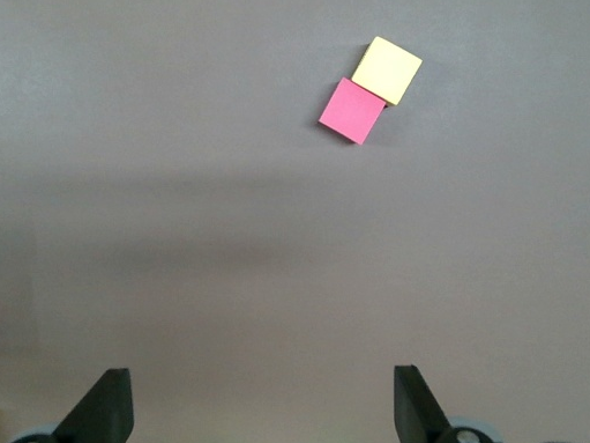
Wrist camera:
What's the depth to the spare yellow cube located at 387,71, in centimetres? 51.8cm from the camera.
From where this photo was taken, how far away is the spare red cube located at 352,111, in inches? It's 21.0in away.
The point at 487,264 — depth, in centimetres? That's 62.4cm.
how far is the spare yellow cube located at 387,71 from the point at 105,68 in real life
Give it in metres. Estimated: 0.371m.
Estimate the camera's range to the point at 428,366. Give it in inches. The depth is 26.0in.
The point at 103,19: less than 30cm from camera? no
